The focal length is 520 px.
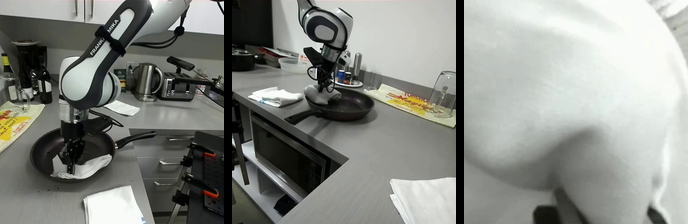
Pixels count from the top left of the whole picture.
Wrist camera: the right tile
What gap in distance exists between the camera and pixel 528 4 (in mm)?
141

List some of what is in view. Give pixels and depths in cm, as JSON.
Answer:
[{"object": "white dish cloth", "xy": [481, 56], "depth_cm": 14.0}]

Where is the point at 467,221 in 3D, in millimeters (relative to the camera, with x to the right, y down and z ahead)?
(-36, 36, 169)

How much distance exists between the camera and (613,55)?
144mm

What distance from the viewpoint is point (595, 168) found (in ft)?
0.478

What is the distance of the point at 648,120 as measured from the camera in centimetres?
14.6

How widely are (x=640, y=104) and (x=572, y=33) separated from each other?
2.6 cm

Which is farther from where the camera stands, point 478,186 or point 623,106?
point 478,186

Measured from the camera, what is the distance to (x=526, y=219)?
0.167 metres

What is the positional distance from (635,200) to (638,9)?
52 mm

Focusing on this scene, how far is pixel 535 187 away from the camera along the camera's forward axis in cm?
16.2

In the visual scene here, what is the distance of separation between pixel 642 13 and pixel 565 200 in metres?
0.057

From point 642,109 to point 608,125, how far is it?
0.034 ft

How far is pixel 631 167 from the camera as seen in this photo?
5.69 inches

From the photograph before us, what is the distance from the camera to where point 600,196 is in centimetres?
14.6

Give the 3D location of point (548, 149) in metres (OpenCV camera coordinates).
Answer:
(-0.008, 0.010, 0.146)
